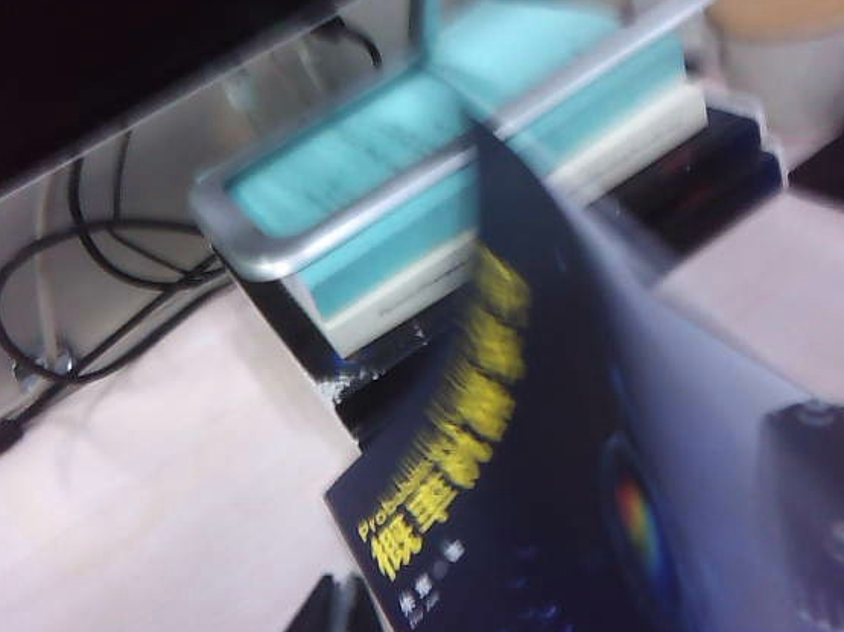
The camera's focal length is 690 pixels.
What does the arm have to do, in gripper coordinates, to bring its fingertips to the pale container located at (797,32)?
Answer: 224 millimeters right; 33 millimeters up; 357 millimeters forward.
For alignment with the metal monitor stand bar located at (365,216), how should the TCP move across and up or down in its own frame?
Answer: 14 millimeters left; 40 millimeters down.
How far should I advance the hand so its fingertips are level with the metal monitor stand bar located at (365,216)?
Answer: About 258 millimeters.
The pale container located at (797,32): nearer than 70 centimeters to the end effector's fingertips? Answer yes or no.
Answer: Yes.
